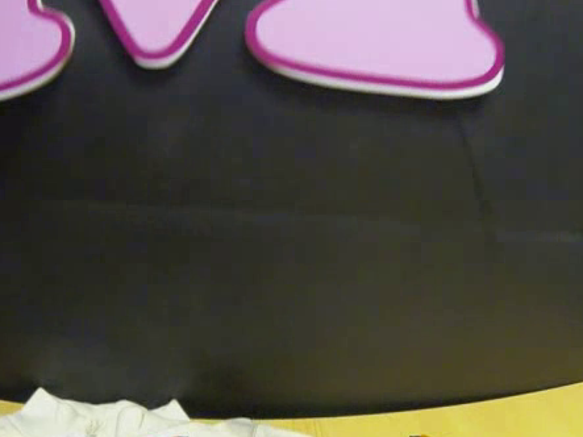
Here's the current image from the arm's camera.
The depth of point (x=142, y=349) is 32.1 centimeters.
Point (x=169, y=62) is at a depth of 21.0 centimeters.
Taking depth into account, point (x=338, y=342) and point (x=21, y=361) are 30.5 centimeters apart.
